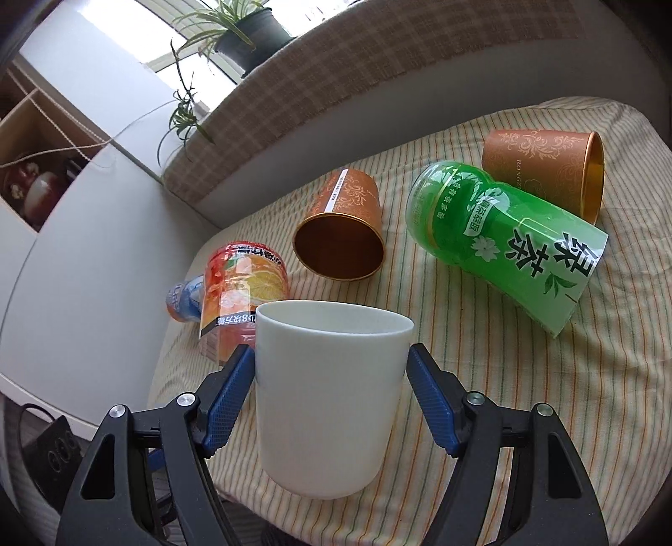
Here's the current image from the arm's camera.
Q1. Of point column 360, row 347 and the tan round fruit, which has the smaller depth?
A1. no tan round fruit in view

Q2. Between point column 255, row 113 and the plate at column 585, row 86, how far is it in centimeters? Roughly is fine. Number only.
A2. not in frame

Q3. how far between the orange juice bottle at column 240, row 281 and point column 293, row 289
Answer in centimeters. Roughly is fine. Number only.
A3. 8

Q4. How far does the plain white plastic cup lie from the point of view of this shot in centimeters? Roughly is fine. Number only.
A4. 9

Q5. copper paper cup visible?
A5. yes

